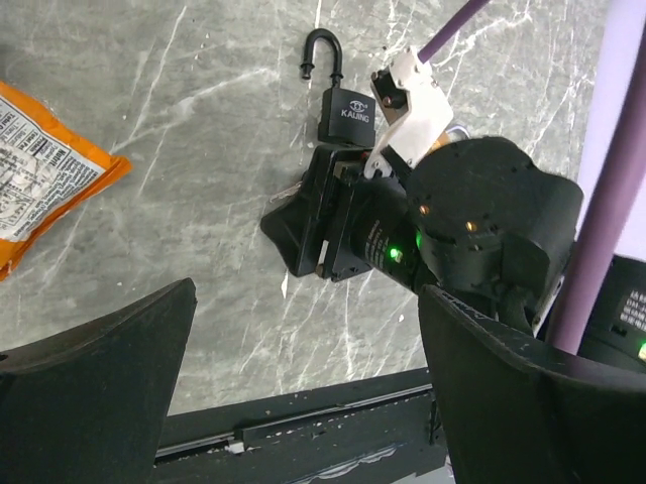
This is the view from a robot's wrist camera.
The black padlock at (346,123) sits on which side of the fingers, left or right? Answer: right
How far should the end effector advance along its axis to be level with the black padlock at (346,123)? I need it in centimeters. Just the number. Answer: 24.6
